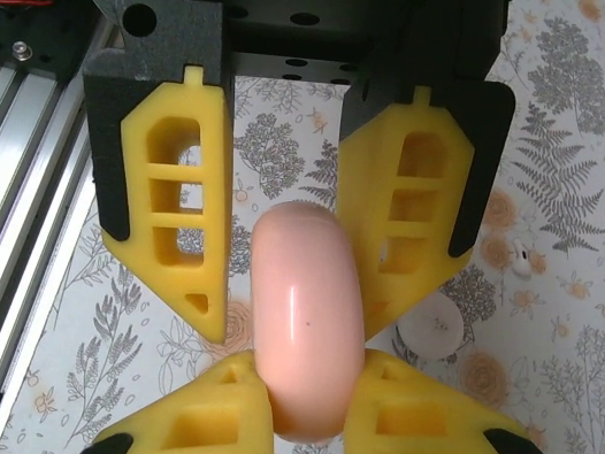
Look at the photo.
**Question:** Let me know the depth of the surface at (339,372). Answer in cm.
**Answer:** ~7.6 cm

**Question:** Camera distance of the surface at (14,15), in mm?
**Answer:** ~336 mm

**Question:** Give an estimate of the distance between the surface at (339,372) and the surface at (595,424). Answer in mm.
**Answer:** ~374 mm

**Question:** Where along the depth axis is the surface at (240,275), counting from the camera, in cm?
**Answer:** ~32.3 cm

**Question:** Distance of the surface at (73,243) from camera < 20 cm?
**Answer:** Nope

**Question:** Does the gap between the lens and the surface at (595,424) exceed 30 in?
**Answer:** Nope

